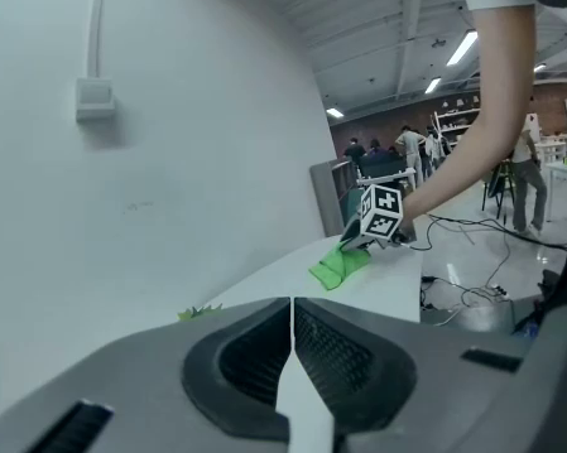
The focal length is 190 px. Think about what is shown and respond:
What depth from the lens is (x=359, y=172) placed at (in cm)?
357.2

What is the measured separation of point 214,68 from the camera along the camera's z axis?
0.579 meters

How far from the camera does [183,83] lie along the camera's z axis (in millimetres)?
477

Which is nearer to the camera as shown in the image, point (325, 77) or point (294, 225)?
point (294, 225)

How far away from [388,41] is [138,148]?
3354 mm

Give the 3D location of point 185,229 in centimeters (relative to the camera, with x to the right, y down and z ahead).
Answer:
(-27.4, 1.2, 50.1)

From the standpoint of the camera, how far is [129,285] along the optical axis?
1.201ft

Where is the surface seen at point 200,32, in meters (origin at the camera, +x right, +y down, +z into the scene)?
(-0.349, -0.772, 0.498)

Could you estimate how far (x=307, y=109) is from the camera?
1364 millimetres

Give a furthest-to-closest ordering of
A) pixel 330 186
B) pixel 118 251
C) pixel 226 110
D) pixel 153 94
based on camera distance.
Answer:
1. pixel 330 186
2. pixel 226 110
3. pixel 153 94
4. pixel 118 251

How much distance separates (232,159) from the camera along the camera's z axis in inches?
26.24

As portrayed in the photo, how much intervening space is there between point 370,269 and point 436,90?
241.24 inches

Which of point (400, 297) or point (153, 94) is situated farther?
point (153, 94)

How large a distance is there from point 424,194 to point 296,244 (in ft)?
2.411

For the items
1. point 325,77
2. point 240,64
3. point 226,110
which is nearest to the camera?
point 226,110

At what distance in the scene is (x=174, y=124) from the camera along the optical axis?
0.468m

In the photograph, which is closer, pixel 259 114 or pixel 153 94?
pixel 153 94

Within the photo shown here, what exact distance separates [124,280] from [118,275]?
0.061 feet

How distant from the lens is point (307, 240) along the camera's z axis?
1125mm

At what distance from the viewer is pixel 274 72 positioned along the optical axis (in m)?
0.974

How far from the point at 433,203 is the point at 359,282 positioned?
24.8cm

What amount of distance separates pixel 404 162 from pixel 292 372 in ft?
12.620

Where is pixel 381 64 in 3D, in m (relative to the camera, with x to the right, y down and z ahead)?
(1.853, -2.965, 2.533)
